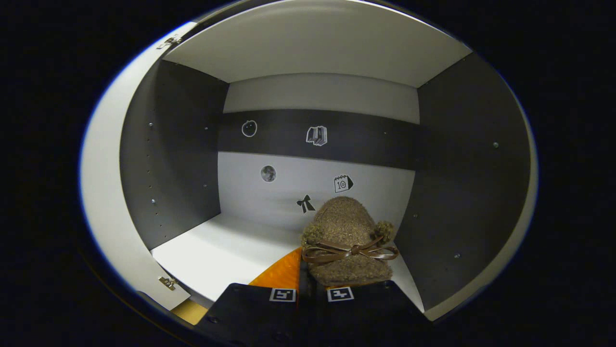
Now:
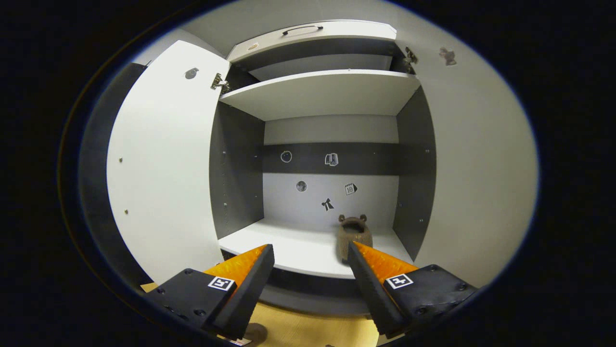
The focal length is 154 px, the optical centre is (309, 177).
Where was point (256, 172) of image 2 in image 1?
[207, 150]
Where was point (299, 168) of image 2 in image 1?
[268, 147]
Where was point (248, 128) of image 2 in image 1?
[201, 91]
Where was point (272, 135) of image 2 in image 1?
[236, 100]
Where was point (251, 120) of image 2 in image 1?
[207, 82]
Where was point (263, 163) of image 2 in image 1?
[219, 138]
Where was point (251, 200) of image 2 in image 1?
[199, 190]
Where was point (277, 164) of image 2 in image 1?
[238, 140]
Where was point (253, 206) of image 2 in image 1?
[202, 199]
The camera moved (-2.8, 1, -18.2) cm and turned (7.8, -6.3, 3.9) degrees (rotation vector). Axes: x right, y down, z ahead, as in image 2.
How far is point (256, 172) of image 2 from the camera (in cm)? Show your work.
In image 1: (207, 150)
Lens distortion: too large to triangulate
Depth ≈ 53.3 cm
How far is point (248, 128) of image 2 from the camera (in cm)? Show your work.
In image 1: (201, 91)
Lens distortion: too large to triangulate
Depth ≈ 48.3 cm
